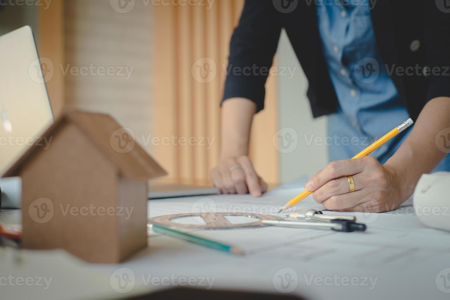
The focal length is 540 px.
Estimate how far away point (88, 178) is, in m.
0.427
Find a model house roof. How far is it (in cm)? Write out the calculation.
Location: (103, 142)
Endpoints: (42, 135), (166, 173)
Size in pixels = √((166 − 42)² + (173 − 135)²) = 130 px
Physical size ≈ 10.5 cm
Depth = focal length × physical size ÷ size in pixels = 540 × 10.5 ÷ 130 = 43.6 cm
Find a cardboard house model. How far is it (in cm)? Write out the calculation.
Location: (86, 189)
Endpoints: (76, 112), (94, 261)
Size in pixels = √((94 − 76)² + (261 − 112)²) = 150 px
Physical size ≈ 12.1 cm
Depth = focal length × physical size ÷ size in pixels = 540 × 12.1 ÷ 150 = 43.6 cm
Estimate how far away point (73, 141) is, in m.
0.432
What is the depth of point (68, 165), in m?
0.434
